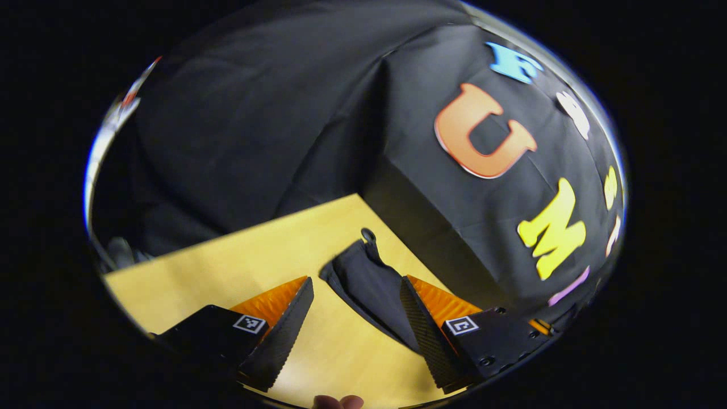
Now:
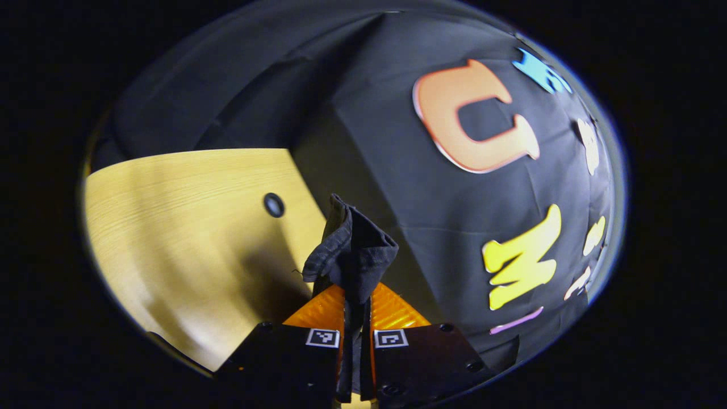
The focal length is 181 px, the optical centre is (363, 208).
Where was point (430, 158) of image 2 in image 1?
[461, 177]
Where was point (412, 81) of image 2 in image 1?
[431, 123]
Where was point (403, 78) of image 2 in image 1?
[425, 121]
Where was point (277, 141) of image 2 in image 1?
[346, 187]
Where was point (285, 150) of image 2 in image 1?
[356, 195]
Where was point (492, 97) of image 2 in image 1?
[488, 114]
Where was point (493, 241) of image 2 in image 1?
[523, 221]
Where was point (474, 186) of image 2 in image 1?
[496, 187]
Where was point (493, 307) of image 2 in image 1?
[543, 276]
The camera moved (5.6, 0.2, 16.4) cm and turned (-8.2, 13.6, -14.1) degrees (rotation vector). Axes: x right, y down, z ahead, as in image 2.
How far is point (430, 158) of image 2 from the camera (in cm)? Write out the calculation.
Same point in image 1: (461, 177)
Lens distortion: too large to triangulate
Depth by eye ≈ 32.3 cm
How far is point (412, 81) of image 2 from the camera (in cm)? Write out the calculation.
Same point in image 1: (431, 123)
Lens distortion: too large to triangulate
Depth by eye ≈ 27.7 cm
